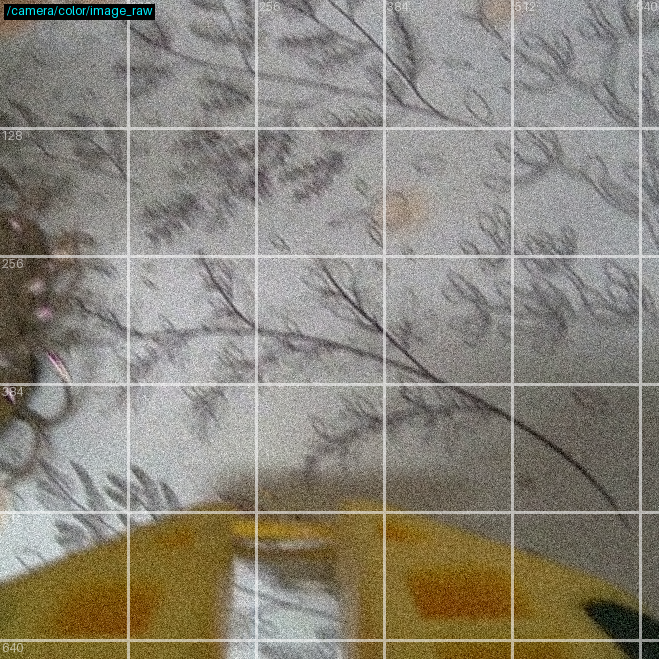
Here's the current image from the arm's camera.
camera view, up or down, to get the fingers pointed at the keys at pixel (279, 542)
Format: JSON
{"answer": "down"}

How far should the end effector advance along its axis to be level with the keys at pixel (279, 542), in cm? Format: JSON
{"answer_cm": 3.5}

